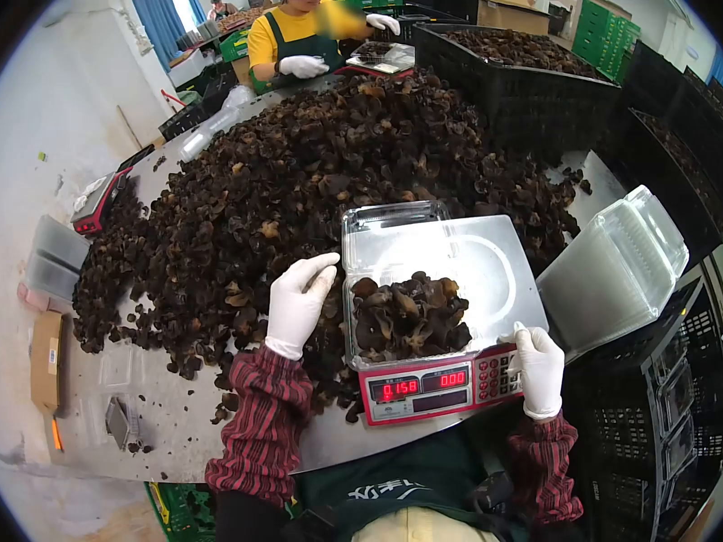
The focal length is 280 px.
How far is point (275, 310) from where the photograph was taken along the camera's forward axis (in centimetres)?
31.0

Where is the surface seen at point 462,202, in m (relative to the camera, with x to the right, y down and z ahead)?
(0.203, -0.140, 0.523)

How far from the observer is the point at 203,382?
1.566 ft

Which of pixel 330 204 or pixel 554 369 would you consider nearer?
pixel 554 369

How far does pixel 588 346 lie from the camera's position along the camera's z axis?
0.341 metres

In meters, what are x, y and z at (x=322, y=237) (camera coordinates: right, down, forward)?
(-0.075, -0.065, 0.528)

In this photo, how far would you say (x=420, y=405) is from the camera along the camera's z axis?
38.3 centimetres

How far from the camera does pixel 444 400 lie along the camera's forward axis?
378 mm

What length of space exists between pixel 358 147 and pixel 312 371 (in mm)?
429

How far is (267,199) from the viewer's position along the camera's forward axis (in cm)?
57.3

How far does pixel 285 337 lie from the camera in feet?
0.962

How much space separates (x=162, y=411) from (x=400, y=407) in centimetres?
53.5

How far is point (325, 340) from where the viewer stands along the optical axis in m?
0.465

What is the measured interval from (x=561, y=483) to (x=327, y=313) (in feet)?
1.535

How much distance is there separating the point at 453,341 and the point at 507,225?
0.239 meters

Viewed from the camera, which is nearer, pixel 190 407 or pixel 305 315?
pixel 305 315

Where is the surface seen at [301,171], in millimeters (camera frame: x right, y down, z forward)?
(-126, -209, 548)

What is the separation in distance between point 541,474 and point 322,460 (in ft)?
1.167

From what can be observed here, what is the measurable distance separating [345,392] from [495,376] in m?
0.245

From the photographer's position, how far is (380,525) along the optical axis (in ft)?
0.636
